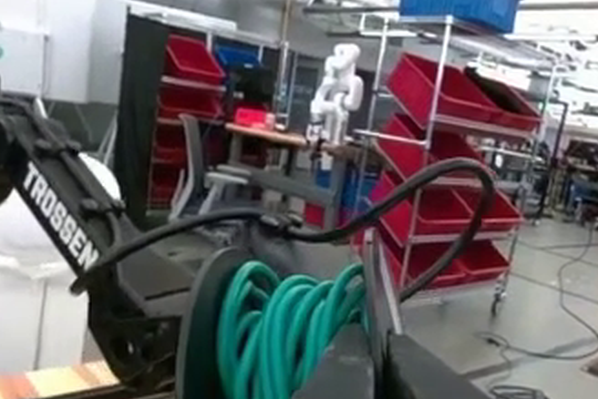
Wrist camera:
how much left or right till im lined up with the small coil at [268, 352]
Roughly 21 millimeters to the left for the small coil at [268, 352].
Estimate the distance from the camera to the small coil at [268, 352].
Its depth is about 112 millimeters.
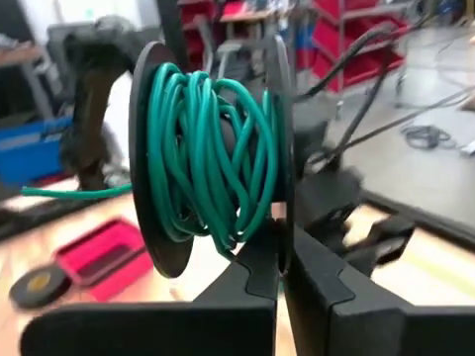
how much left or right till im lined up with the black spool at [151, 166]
Roughly 38 millimeters to the left for the black spool at [151, 166].
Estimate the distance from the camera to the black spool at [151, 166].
Its depth is about 90 millimeters.
